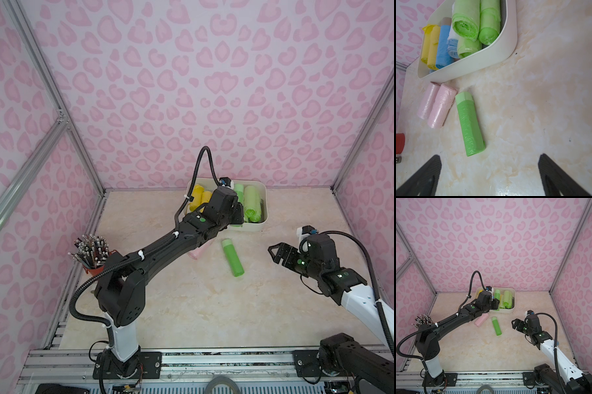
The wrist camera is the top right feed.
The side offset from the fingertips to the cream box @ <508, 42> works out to 1.6 in to the right.
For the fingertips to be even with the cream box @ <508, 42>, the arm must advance 7.6 in.
